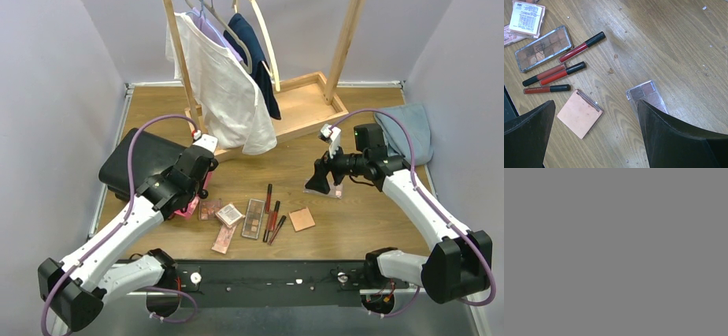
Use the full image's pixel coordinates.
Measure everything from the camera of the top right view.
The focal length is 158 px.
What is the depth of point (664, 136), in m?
0.086
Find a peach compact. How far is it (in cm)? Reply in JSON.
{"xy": [580, 113], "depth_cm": 28.9}
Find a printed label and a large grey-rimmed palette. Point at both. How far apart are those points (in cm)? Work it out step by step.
Printed label: pixel (527, 18), depth ≈ 32.3 cm
Large grey-rimmed palette: pixel (544, 48), depth ≈ 32.0 cm
Offset across the image ≈ 7.2 cm
Depth offset = 32.3 - 32.0 = 0.3 cm
Total distance = √(offset across the image² + depth offset²) = √(7.2² + 0.3²) = 7.2 cm
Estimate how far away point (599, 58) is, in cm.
29.8
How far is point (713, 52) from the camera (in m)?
0.249
